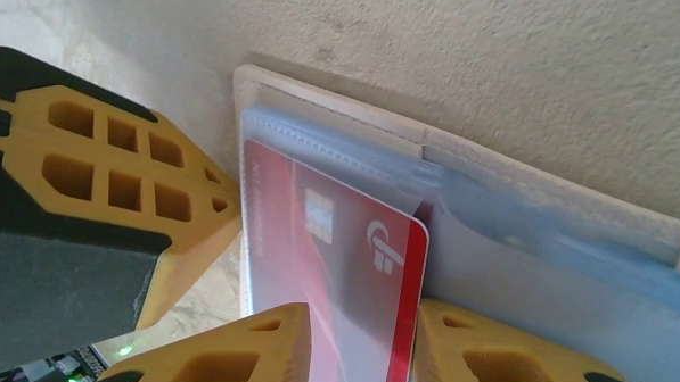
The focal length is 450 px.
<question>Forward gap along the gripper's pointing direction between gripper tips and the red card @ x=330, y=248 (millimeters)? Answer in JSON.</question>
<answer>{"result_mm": 14}</answer>
